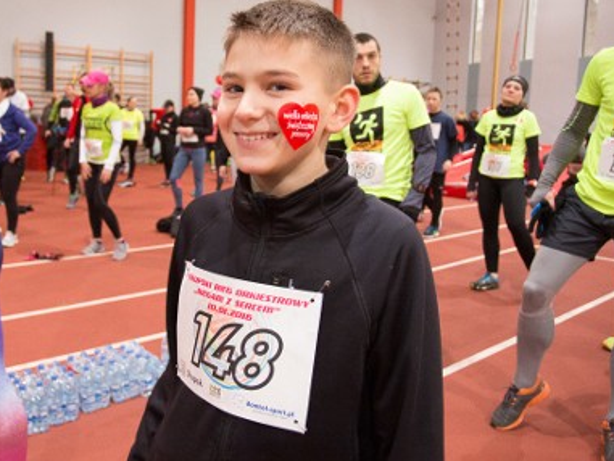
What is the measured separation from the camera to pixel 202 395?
133 cm

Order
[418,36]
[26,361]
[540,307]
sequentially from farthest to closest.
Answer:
[418,36] > [26,361] > [540,307]

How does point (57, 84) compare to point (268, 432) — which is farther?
point (57, 84)

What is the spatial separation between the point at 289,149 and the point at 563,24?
67.8 ft

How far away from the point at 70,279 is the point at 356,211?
517 cm

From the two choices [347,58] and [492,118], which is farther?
[492,118]

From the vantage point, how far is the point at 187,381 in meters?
1.38

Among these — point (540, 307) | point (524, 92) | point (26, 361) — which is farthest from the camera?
point (524, 92)

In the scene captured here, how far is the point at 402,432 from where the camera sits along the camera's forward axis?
120 centimetres

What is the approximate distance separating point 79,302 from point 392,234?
453 cm

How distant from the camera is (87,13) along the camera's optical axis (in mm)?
14785

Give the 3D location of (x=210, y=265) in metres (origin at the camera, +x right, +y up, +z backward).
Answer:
(-0.22, -0.08, -1.36)

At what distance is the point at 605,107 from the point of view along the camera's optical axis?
297 cm

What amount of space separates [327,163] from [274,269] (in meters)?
0.28

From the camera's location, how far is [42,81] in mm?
14384

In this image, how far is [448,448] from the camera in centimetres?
314

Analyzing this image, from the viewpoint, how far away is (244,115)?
1.19 m

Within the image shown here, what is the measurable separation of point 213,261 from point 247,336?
185 millimetres

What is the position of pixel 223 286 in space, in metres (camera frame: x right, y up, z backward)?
(-0.18, -0.12, -1.31)

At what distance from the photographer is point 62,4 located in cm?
1433

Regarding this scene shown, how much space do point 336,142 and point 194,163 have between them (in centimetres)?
516

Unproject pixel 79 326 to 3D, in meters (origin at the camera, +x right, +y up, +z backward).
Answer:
(-1.72, -0.72, -4.62)

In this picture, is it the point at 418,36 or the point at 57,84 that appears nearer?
the point at 57,84
